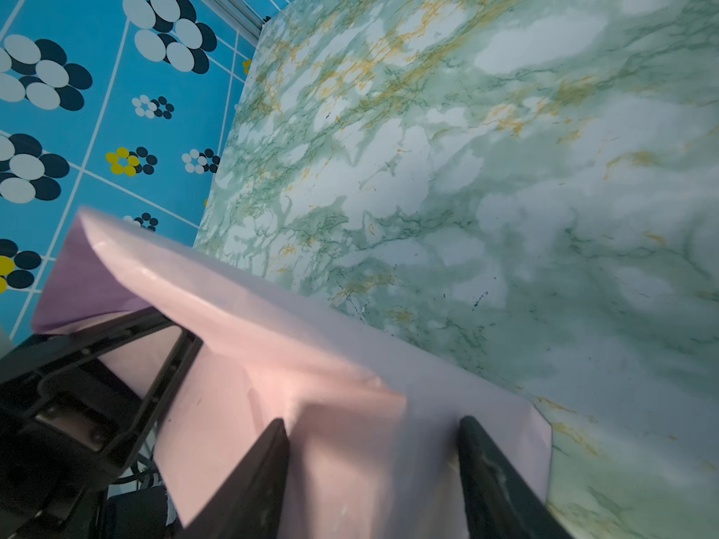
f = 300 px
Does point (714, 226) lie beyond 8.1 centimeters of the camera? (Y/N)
Y.
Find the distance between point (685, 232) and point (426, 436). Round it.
Around 16 centimeters.
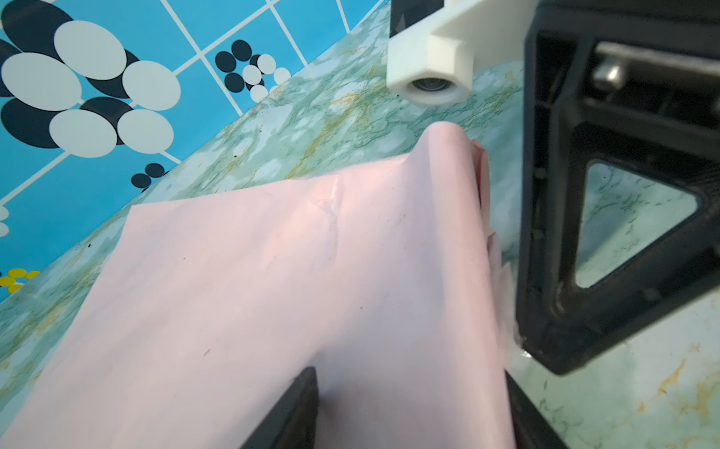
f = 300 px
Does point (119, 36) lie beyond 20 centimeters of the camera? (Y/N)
Y.
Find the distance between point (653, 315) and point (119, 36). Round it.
Around 51 centimeters.
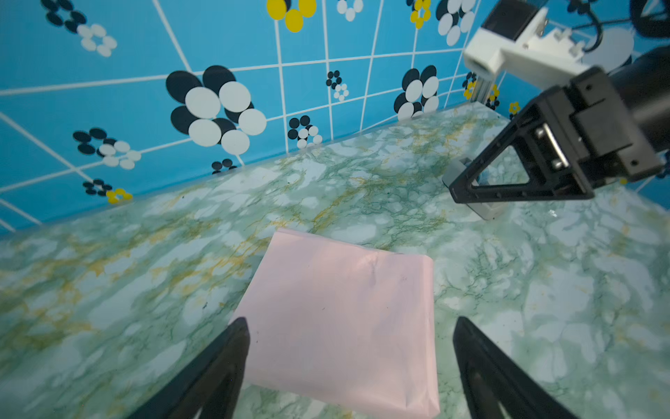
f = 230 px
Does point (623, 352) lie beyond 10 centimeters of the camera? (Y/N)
Y.
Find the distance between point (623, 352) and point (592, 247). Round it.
Around 15 centimeters.
